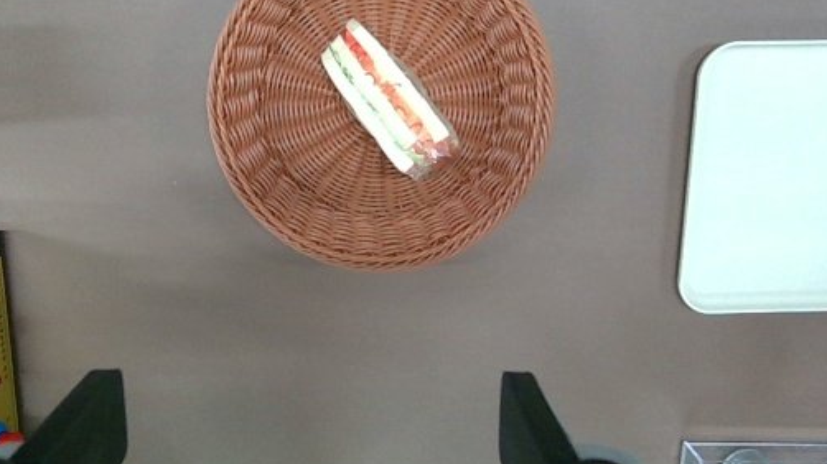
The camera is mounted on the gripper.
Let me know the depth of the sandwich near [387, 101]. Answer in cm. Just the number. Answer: 49.5
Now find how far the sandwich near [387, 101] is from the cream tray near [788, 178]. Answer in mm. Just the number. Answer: 409
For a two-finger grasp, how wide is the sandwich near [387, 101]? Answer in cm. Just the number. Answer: 5.2
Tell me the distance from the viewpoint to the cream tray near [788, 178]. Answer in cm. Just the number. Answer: 60.9
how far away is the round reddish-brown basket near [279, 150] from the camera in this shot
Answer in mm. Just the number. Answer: 591
